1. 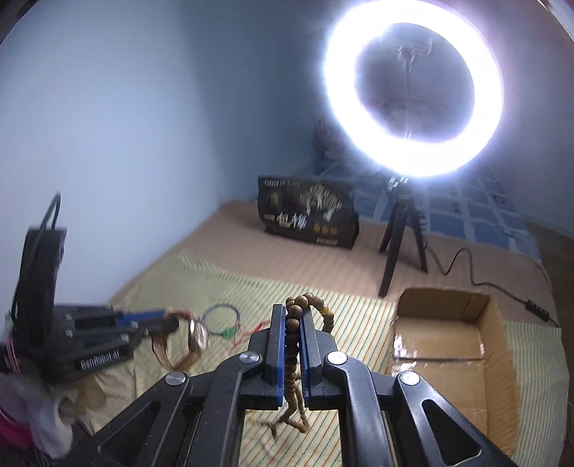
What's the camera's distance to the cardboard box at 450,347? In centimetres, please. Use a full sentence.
The range from the camera to the cardboard box at 450,347 is 25.7 cm.
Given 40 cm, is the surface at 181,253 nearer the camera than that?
no
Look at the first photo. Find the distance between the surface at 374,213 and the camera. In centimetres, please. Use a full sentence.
The surface at 374,213 sits 66.0 cm from the camera.
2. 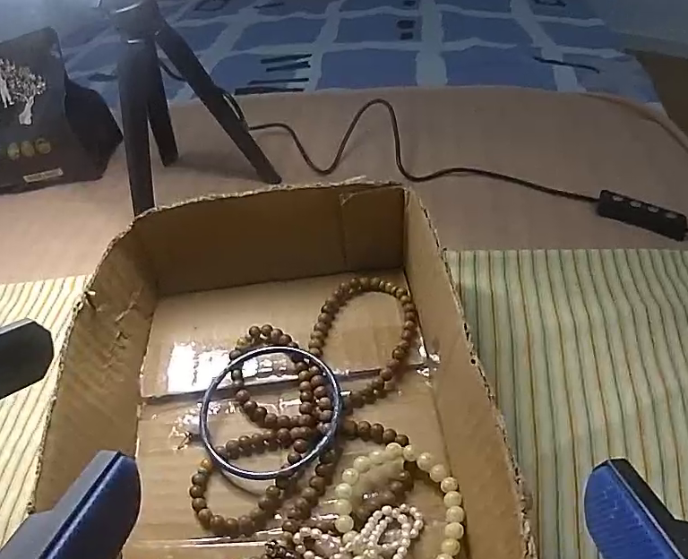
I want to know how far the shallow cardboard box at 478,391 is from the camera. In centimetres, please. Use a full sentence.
The shallow cardboard box at 478,391 has a depth from the camera of 20.7 cm.
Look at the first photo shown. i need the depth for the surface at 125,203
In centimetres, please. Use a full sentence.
The z-distance from the camera to the surface at 125,203 is 48.2 cm.
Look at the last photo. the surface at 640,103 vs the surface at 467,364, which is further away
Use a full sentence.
Of the surface at 640,103 and the surface at 467,364, the one farther from the camera is the surface at 640,103.
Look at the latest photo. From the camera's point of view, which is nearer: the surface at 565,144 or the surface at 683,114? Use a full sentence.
Between the surface at 565,144 and the surface at 683,114, the one that comes first in depth is the surface at 565,144.
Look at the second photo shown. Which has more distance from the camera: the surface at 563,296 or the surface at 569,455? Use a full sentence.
Of the surface at 569,455 and the surface at 563,296, the more distant from the viewpoint is the surface at 563,296.
